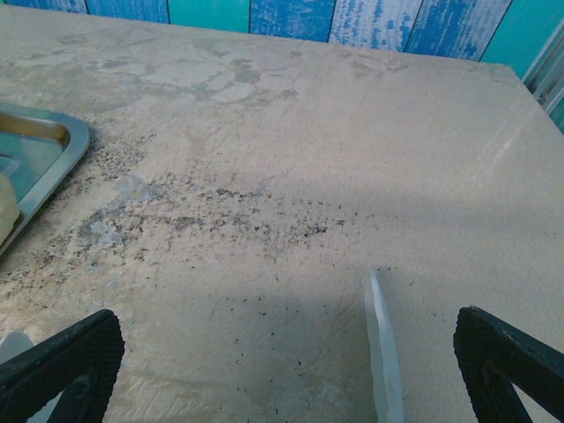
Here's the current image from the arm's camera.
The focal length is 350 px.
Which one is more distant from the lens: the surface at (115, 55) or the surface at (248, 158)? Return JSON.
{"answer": "surface at (115, 55)"}

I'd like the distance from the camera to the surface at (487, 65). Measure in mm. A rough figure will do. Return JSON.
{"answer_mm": 405}

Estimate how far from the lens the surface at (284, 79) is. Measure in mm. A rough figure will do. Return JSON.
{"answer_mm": 337}

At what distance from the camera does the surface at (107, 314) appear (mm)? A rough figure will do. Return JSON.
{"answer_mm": 89}

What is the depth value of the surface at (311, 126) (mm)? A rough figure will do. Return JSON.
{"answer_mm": 292}

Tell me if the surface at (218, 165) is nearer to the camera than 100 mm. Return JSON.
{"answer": false}

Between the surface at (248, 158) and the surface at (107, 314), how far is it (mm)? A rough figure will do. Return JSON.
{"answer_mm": 183}

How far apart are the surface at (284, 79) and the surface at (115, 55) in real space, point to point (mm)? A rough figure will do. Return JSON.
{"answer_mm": 168}

